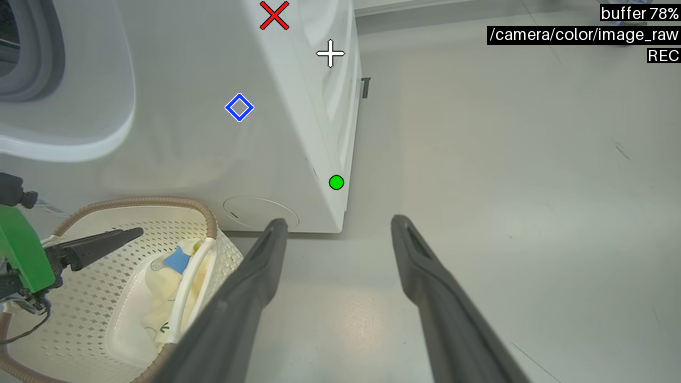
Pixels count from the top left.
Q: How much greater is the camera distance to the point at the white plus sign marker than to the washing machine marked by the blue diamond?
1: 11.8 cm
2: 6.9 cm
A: 1: 11.8 cm
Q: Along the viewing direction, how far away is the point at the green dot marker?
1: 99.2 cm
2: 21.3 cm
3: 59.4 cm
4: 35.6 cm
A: 4: 35.6 cm
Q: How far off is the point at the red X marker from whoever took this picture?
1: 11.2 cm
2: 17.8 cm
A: 2: 17.8 cm
